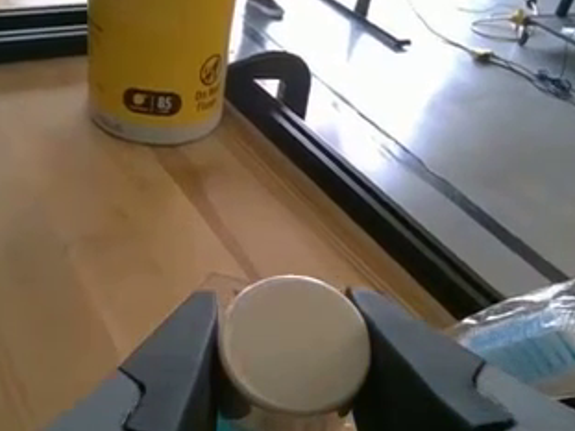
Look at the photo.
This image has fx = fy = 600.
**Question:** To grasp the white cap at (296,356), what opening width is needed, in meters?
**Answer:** 0.022 meters

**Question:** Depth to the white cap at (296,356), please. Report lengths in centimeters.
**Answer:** 8.4 centimeters

